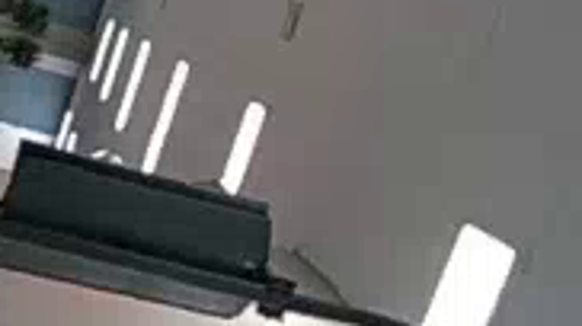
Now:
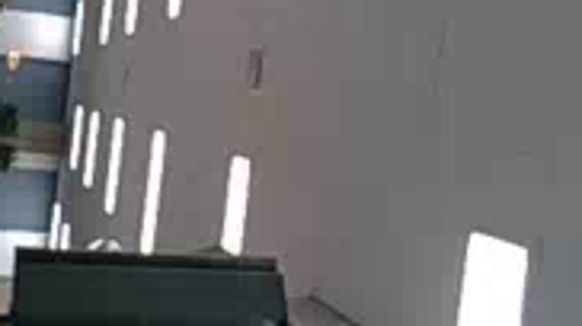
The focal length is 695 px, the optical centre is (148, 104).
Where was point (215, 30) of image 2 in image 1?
out of view
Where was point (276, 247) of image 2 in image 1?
[270, 195]
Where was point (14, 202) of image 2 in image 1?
[29, 100]
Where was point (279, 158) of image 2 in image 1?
[295, 112]
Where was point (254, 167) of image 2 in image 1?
[268, 118]
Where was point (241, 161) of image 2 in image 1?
[257, 109]
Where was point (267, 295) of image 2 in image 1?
[252, 237]
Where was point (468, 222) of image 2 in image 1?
[463, 213]
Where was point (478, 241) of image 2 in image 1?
[469, 233]
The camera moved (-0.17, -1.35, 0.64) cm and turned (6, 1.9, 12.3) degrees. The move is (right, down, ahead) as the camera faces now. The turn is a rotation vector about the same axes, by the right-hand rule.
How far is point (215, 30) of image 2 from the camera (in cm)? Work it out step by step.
Match in image 1: out of view, so can't triangulate
Depth: about 528.0 cm
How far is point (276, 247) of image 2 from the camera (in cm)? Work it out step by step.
Match in image 1: (270, 195)
Lens distortion: small
Without the rotation = (270, 195) rotated by (-6, -1.9, -12.3) degrees = (273, 243)
Shift in y = 243 - 247 = -4 px, too small to triangulate
Depth: about 382.7 cm
